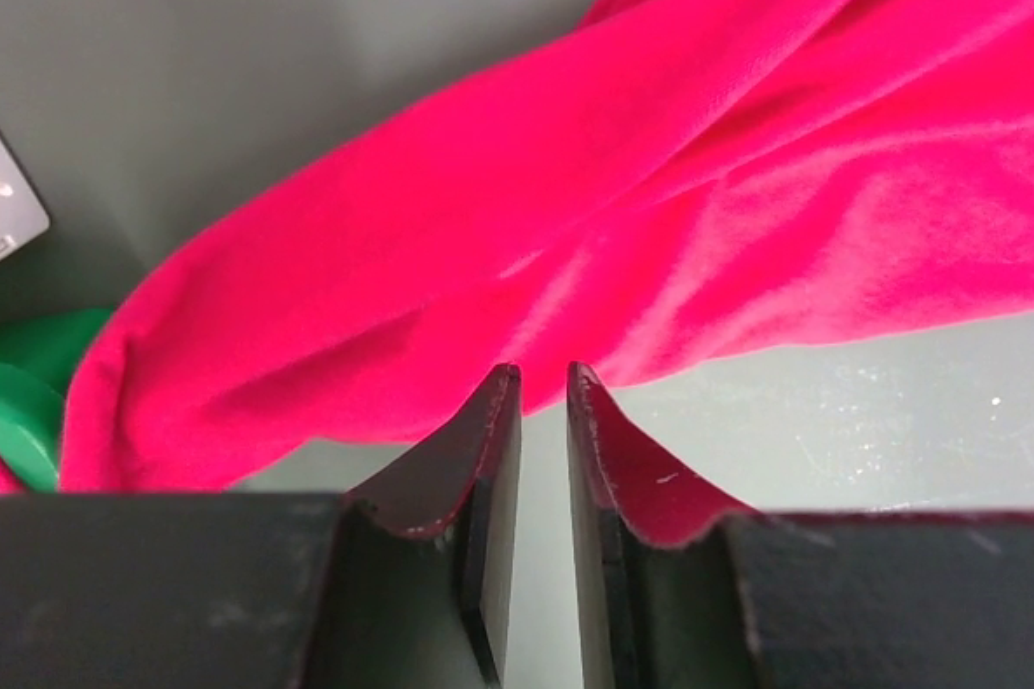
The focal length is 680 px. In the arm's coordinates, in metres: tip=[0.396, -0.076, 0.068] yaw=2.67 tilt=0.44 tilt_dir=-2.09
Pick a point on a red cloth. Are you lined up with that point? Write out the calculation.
Red cloth: pixel (804, 133)
Where the gripper would land: (540, 304)
Gap right in the picture ≈ 0.063 m
Gap up in the picture ≈ 0.046 m
Picture right, in the arm's axes = (cos(yaw), sin(yaw)) = (cos(2.67), sin(2.67)) = (-0.891, 0.454)
Picture up, in the arm's axes = (-sin(yaw), cos(yaw)) = (-0.454, -0.891)
Move = gap right × picture right + gap up × picture up = 0.063 × (-0.891, 0.454) + 0.046 × (-0.454, -0.891) = (-0.077, -0.012) m
New position = tip + move = (0.396, -0.076) + (-0.077, -0.012) = (0.319, -0.088) m
Length of the move = √((-0.077)² + (-0.012)²) = 0.078 m
Lined up (within 0.02 m)? 0.078 ≥ 0.02, so no
